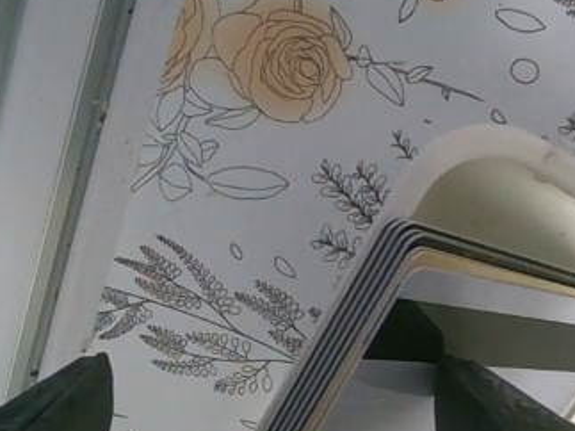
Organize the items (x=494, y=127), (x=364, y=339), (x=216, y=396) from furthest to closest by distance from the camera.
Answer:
(x=216, y=396) > (x=494, y=127) > (x=364, y=339)

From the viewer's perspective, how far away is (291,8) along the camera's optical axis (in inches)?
7.32

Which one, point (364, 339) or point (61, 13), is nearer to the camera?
point (364, 339)

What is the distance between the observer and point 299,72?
0.617 feet

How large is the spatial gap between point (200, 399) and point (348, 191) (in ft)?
0.234

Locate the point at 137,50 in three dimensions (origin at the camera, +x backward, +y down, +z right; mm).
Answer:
(-211, -44, -40)

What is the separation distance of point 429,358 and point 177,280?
0.087 meters

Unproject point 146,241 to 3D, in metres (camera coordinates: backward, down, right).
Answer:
(-0.205, 0.007, -0.038)

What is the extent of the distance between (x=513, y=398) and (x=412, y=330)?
0.071ft

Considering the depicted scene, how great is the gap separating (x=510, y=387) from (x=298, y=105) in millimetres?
94

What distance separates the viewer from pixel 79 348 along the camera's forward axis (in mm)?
214

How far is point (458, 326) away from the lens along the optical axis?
13.6 cm

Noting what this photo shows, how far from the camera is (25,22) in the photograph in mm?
217

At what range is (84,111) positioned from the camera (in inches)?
8.62

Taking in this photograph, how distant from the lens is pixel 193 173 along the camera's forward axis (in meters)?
0.198

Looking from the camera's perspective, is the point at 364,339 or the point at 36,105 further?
the point at 36,105

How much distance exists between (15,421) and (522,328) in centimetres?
9.5

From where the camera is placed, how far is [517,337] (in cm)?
14.8

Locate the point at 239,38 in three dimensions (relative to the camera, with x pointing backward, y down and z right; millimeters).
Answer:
(-189, -42, -12)

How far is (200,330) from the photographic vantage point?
8.09 inches

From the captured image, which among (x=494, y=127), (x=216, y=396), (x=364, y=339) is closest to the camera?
(x=364, y=339)

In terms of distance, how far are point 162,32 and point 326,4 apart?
0.048 meters
